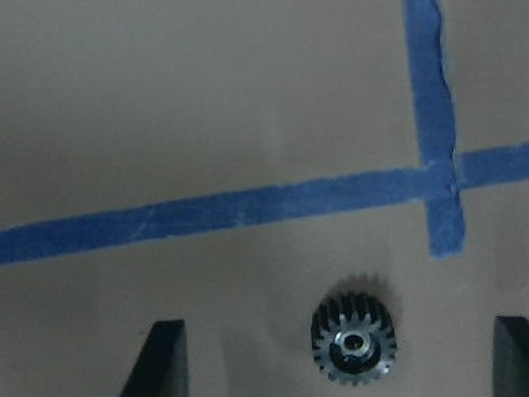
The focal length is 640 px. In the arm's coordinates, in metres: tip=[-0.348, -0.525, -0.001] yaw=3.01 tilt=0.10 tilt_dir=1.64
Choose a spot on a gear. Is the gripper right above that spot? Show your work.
Gear: pixel (353, 331)
Spot straight below the gripper: (335, 331)
Gap right in the image ≈ 0.005 m
Gap up in the image ≈ 0.000 m
Image right, in the arm's axes = (cos(yaw), sin(yaw)) = (cos(3.01), sin(3.01)) = (-0.991, 0.131)
Image up, in the arm's axes = (-sin(yaw), cos(yaw)) = (-0.131, -0.991)
Move = gap right · image right + gap up · image up = 0.005 · (-0.991, 0.131) + 0.000 · (-0.131, -0.991) = (-0.005, 0.001) m
Target = tip + move = (-0.348, -0.525) + (-0.005, 0.001) = (-0.353, -0.524) m
Distance to move = √((-0.005)² + 0.001²) = 0.005 m
Lined up (within 0.02 m)? 0.005 < 0.02, so yes
